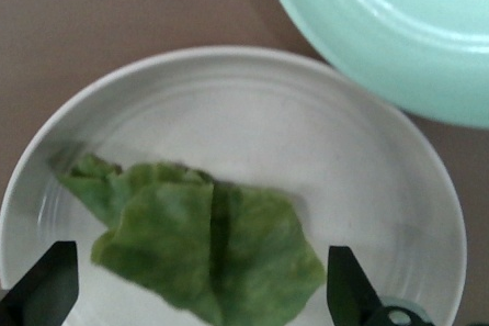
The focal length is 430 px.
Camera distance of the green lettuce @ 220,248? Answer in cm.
17.2cm

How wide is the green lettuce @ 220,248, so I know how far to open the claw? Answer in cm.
5.0cm

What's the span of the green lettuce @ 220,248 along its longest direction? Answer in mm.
115mm

